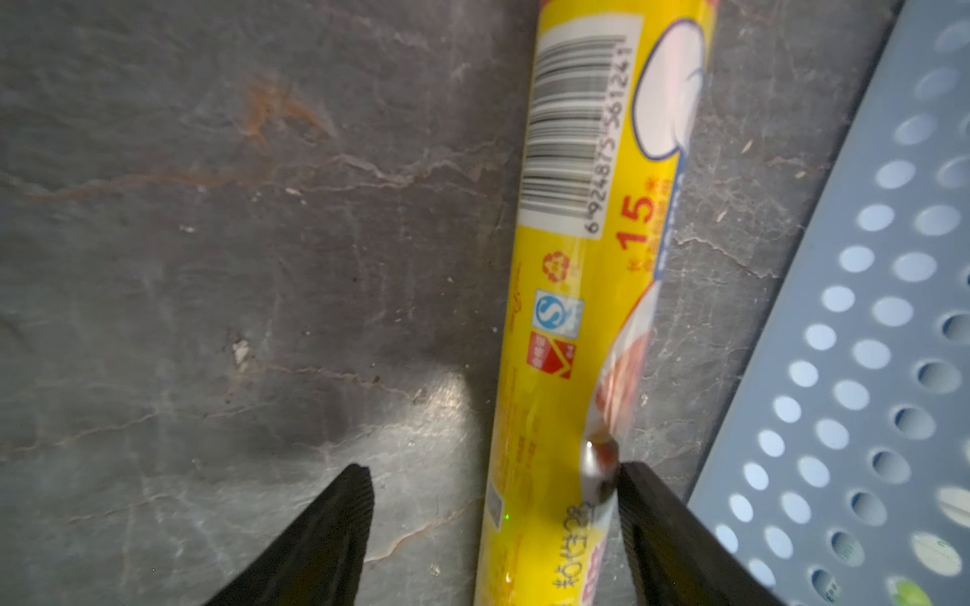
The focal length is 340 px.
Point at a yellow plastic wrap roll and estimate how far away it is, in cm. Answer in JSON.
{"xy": [621, 53], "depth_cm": 6.8}
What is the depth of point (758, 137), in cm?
13.0
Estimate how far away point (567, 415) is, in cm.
8.5
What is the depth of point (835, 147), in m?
0.142
